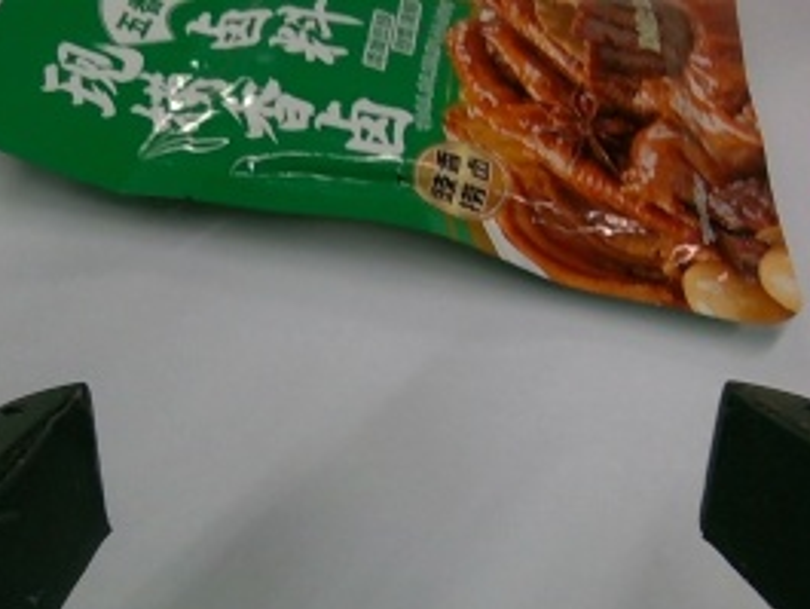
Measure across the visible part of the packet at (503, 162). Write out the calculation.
Physical size ≈ 20.8 cm
Endpoints: (29, 162), (762, 162)
Apparent size = 762 − 29 = 733 px
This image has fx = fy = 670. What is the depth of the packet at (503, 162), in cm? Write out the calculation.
Depth = focal length × physical size / apparent size = 670 × 20.8 / 733 = 19.0 cm
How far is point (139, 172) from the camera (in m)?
0.169
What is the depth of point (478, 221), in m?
0.174
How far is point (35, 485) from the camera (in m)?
0.074
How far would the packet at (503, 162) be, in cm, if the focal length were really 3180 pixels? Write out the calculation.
Depth = focal length × physical size / apparent size = 3180 × 20.8 / 733 = 90.2 cm
